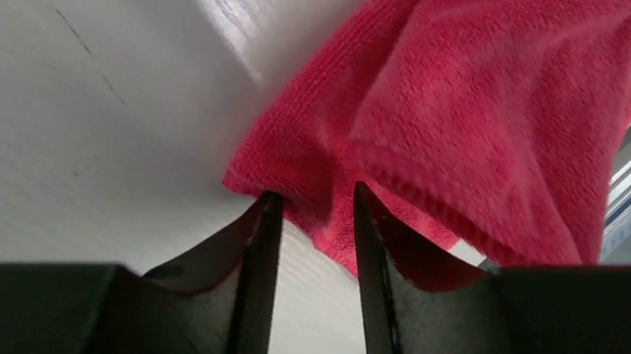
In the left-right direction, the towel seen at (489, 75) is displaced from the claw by 6.1 centimeters right.
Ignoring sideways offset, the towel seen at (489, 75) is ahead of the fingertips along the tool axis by 2.2 centimeters.
